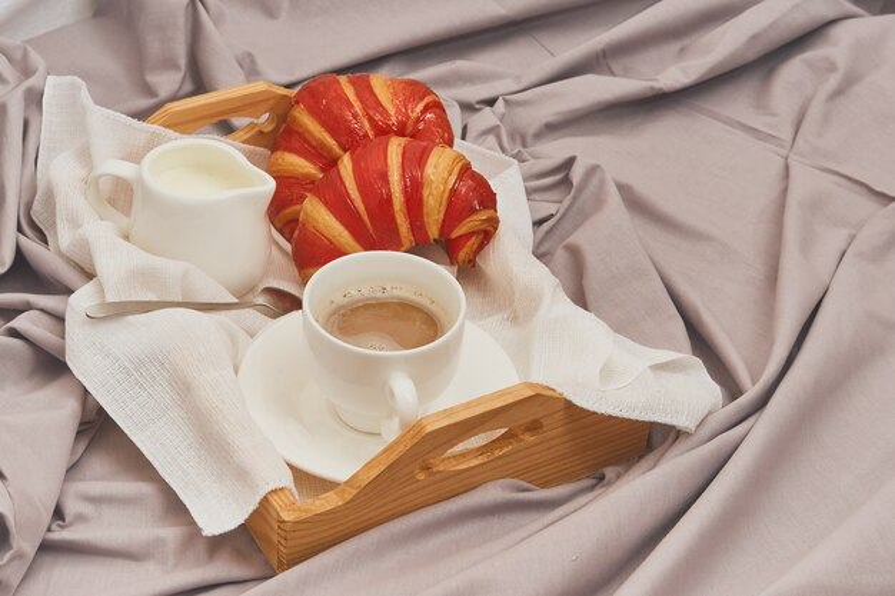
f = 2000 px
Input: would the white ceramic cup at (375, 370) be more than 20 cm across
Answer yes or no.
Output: No.
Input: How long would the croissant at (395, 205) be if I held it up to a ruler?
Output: 11.3 cm.
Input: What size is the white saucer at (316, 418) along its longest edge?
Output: 14.8 cm.
